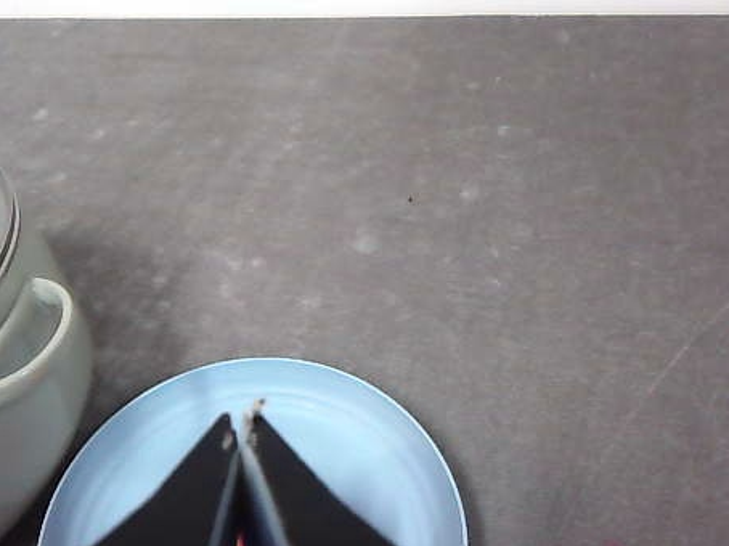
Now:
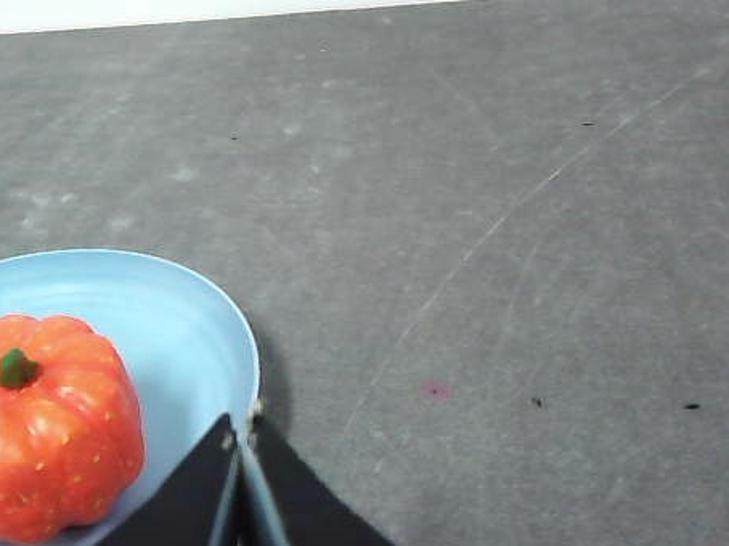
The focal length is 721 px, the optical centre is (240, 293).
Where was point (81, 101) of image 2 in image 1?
[254, 129]
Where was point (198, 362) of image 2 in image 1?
[400, 489]
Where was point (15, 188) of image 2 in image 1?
[208, 244]
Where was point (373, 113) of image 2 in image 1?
[553, 180]
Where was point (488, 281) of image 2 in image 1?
[670, 428]
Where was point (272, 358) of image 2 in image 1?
[464, 490]
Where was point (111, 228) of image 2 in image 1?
[302, 307]
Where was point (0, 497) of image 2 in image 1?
out of view
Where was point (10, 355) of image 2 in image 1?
hidden
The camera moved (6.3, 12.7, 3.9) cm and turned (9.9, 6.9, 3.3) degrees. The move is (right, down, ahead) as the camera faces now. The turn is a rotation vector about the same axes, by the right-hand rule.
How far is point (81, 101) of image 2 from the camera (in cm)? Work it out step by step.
Same point in image 1: (254, 129)
Lens distortion: small
Without the rotation = (254, 129) rotated by (-9.9, -6.9, -3.3) degrees = (162, 258)
Shift in y = 258 - 101 = 157 px
Pixels from centre = 258 - 293 = -35 px
Depth = (focal length × move down - pixels from centre × move ahead) / shift = (721 × 12.7 - (-35) × 3.9) / 157 = (9156.7 - (-136.5)) / 157 = 9293.2 / 157 = 59.2 cm
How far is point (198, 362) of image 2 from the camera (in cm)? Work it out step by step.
Same point in image 1: (400, 489)
Lens distortion: small
Without the rotation = (400, 489) rotated by (-9.9, -6.9, -3.3) degrees = (333, 617)
Shift in y = 617 - 362 = 255 px
Pixels from centre = 617 - 293 = 324 px
Depth = (focal length × move down - pixels from centre × move ahead) / shift = (721 × 12.7 - 324 × 3.9) / 255 = (9156.7 - 1263.6) / 255 = 7893.1 / 255 = 31.0 cm
